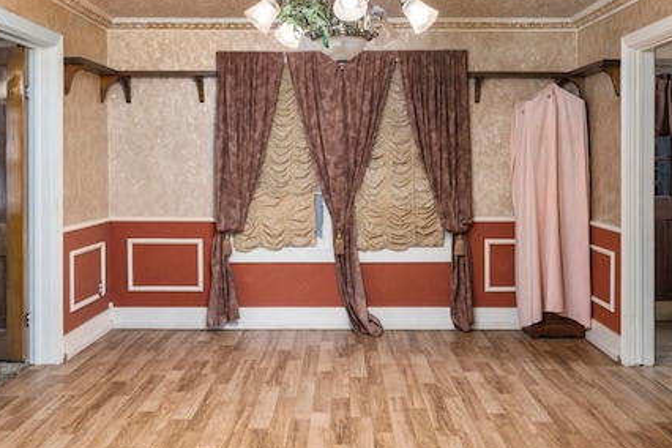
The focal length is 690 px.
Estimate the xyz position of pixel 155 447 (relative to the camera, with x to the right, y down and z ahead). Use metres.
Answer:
(-0.91, 1.11, 3.61)

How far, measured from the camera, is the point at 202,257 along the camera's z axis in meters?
5.96

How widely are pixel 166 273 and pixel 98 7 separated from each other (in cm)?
228

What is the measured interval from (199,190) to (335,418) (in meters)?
2.67

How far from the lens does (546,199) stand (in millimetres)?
5493

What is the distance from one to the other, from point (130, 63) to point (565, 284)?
13.5 feet

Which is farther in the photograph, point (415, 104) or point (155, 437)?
point (415, 104)

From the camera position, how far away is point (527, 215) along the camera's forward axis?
18.4 ft

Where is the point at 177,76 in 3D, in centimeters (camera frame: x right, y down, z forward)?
(-134, -127, 574)

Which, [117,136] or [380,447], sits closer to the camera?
[380,447]

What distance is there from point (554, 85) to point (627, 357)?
83.6 inches

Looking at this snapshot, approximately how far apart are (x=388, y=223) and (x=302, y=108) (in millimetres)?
1227

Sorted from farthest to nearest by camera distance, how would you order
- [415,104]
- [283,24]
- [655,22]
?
[415,104] → [655,22] → [283,24]

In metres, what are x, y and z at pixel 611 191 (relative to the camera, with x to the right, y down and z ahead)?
(2.06, -0.26, 5.10)

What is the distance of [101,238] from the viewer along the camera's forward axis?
578cm

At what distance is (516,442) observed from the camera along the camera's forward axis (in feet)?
11.9

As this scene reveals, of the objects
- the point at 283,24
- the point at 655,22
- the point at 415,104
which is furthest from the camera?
the point at 415,104

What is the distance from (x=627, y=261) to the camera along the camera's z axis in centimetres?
486

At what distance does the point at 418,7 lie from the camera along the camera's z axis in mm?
3101

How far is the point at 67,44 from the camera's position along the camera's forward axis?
4.97 m

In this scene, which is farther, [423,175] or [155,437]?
[423,175]

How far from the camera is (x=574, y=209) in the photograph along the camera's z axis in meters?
5.49

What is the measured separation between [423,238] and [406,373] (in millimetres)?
1452
